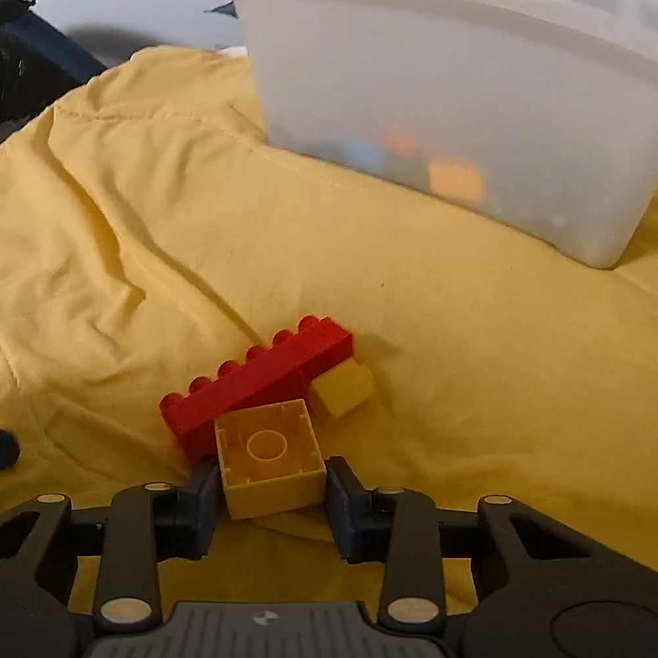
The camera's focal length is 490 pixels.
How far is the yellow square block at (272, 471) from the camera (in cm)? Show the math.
Actual span ≈ 3.3 cm
Edge pixels: (260, 406), (280, 513)
Apparent span = √((280 − 260)² + (513 − 406)²) = 109 px
Depth = focal length × actual span / apparent span = 490 × 3.3 / 109 = 14.8 cm
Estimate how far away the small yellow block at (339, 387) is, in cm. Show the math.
Actual span ≈ 1.7 cm
Edge pixels: (329, 369), (353, 409)
Apparent span = √((353 − 329)² + (409 − 369)²) = 47 px
Depth = focal length × actual span / apparent span = 490 × 1.7 / 47 = 17.7 cm
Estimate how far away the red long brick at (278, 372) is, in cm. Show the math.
Actual span ≈ 7.4 cm
Edge pixels: (174, 435), (348, 331)
Apparent span = √((348 − 174)² + (435 − 331)²) = 203 px
Depth = focal length × actual span / apparent span = 490 × 7.4 / 203 = 17.9 cm
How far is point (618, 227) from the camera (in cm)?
20.1
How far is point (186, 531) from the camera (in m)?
0.10
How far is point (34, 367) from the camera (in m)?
0.20
